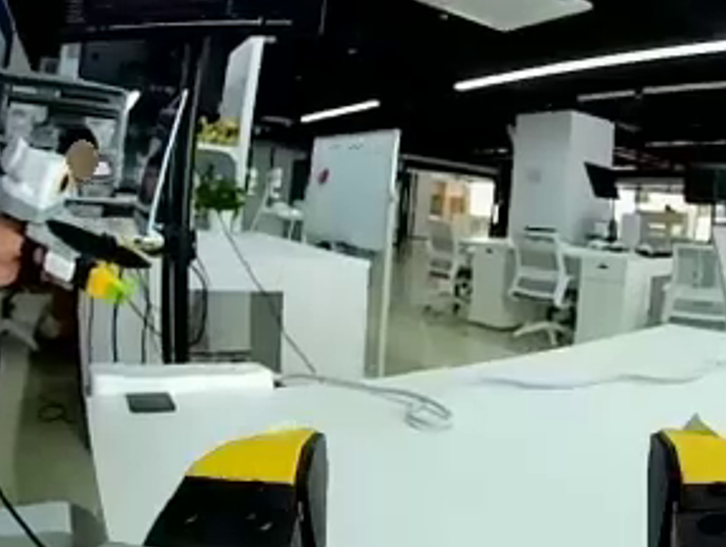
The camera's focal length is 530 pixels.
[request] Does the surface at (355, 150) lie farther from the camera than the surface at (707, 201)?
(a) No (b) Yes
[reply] a
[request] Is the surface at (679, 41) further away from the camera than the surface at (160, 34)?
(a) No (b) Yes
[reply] b
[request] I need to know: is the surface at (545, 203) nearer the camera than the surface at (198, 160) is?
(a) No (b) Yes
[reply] a
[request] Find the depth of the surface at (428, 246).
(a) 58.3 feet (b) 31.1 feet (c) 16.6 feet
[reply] c
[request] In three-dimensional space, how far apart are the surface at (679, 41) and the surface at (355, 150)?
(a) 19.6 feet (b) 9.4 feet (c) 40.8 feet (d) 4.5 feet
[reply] b
